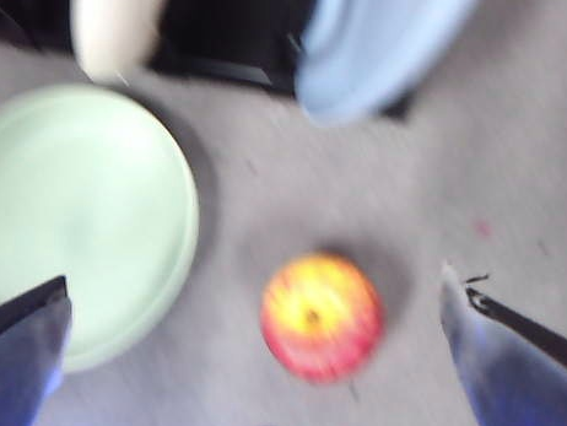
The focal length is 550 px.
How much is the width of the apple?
6.7 cm
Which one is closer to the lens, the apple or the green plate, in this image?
the apple
